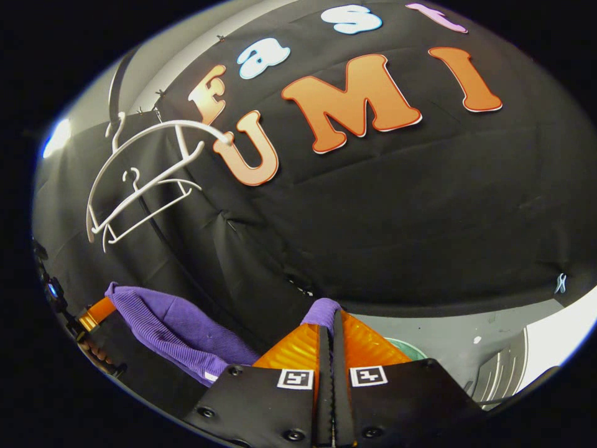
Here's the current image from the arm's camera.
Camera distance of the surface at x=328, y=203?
30.5 inches

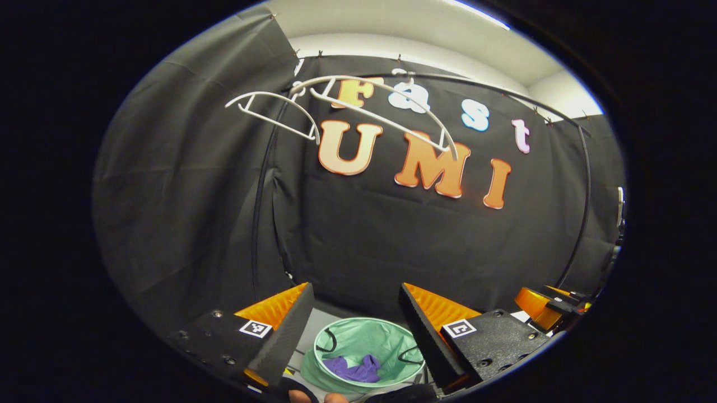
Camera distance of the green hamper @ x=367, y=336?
20.7 inches

